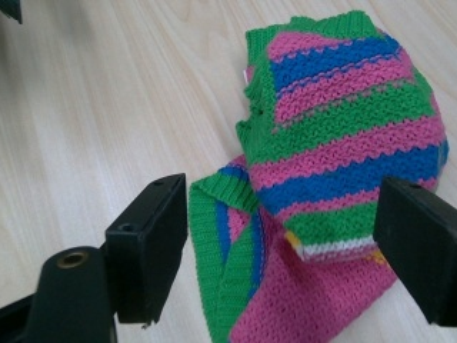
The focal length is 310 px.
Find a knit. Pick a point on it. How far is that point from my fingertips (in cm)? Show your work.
Where the fingertips would meet: pixel (275, 189), depth ≈ 11.2 cm
Knit: pixel (343, 127), depth ≈ 14.4 cm
Ahead = object depth - fingertip depth = 14.4 - 11.2 = 3.2 cm
Right of the fingertips ≈ 3.4 cm
Down from the fingertips ≈ -2.7 cm
Total distance = √(ahead² + right² + down²) = √(3.2² + 3.4² + (-2.7)²) = 5.4 cm
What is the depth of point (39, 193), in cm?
20.1
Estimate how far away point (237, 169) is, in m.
0.190
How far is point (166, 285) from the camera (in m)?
0.080
